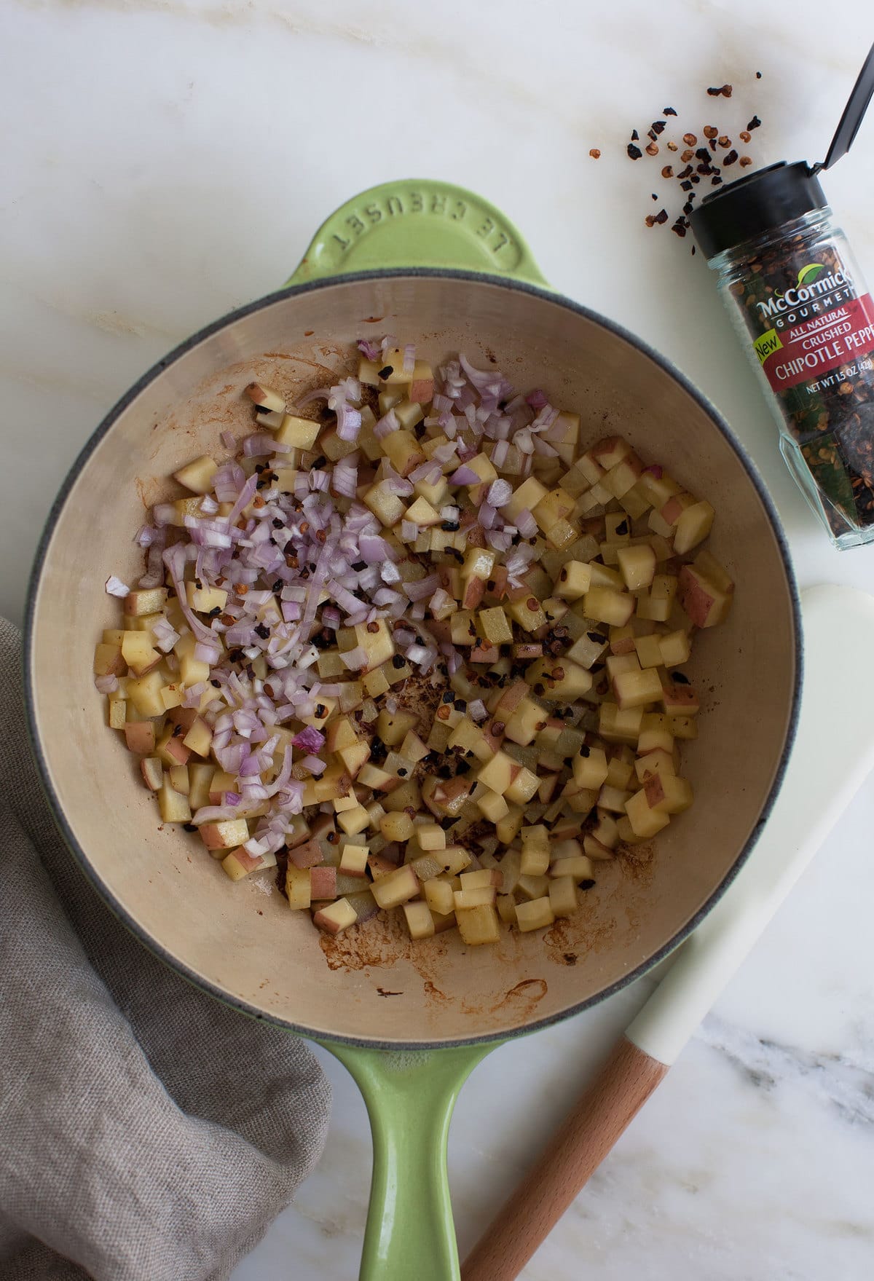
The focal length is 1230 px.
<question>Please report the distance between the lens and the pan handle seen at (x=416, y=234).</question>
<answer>That's 36.7 centimetres.</answer>
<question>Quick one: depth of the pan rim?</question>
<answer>Depth: 35.5 centimetres.</answer>
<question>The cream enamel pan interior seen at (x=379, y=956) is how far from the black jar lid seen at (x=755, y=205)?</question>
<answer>My estimate is 27.4 centimetres.</answer>
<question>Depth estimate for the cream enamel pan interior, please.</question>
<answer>That's 41.7 centimetres.</answer>
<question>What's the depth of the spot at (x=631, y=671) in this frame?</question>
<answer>The camera is 41.3 centimetres from the spot at (x=631, y=671).</answer>
